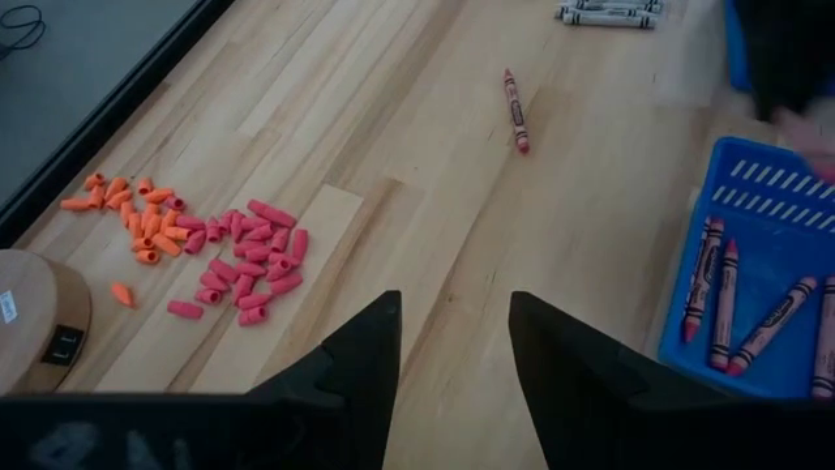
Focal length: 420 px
To bring the tool in line with the magenta crayon at (780,315), nudge it right.
The forward offset of the magenta crayon at (780,315) from the gripper's fingertips along the gripper's pointing direction is 5.2 in.
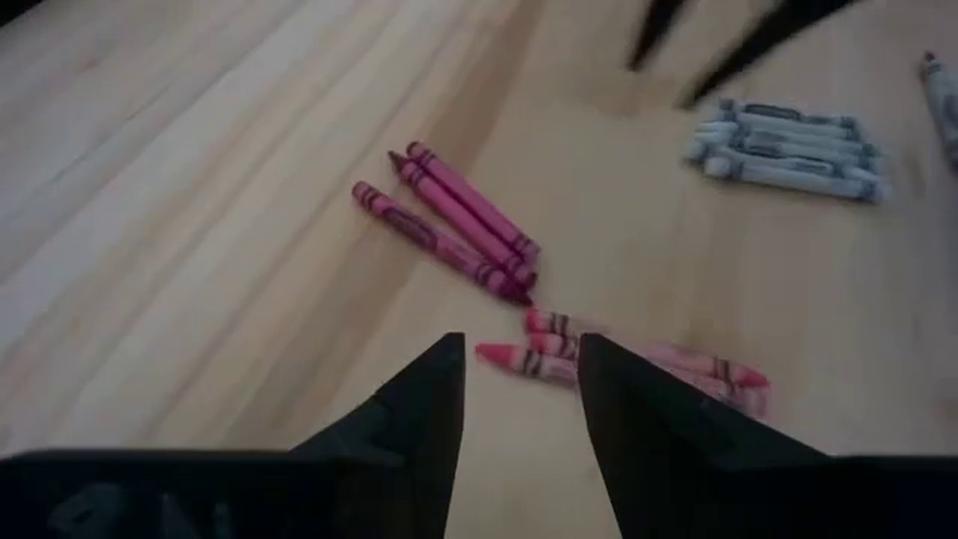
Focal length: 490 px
To bring the tool in line with the maroon crayon at (413,174), nudge it left.
The forward offset of the magenta crayon at (451,252) from the gripper's fingertips along the gripper's pointing direction is 3.6 in.
